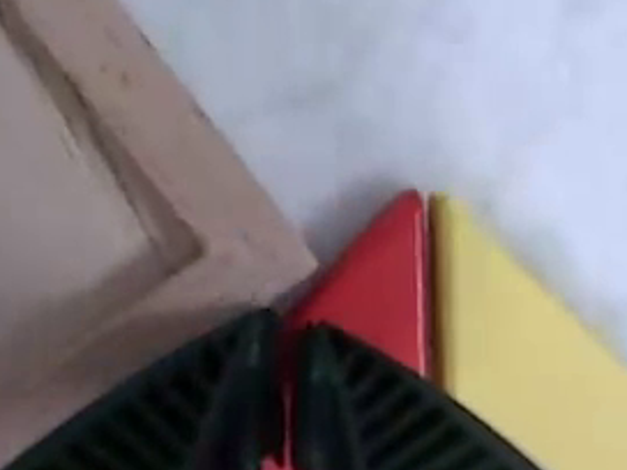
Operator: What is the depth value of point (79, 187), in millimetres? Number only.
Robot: 127
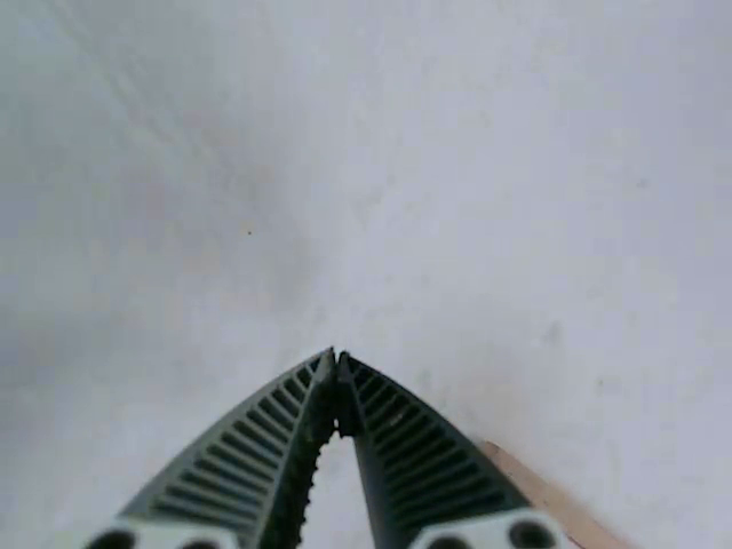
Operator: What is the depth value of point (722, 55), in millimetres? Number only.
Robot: 229
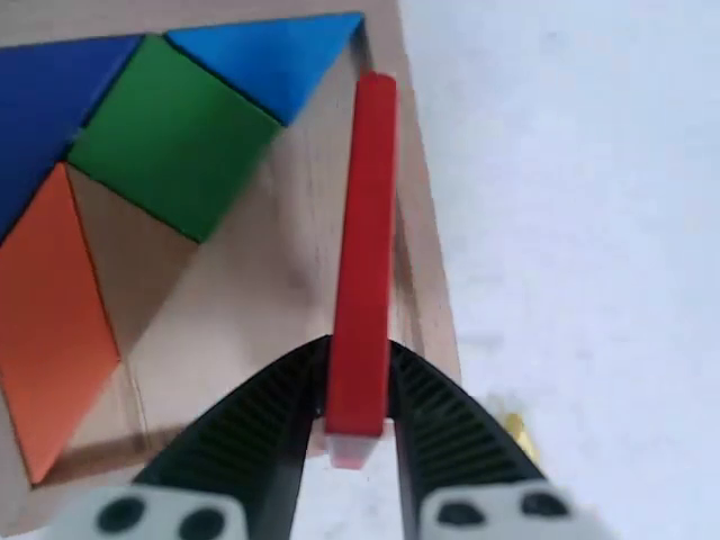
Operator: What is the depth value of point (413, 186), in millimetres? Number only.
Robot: 136
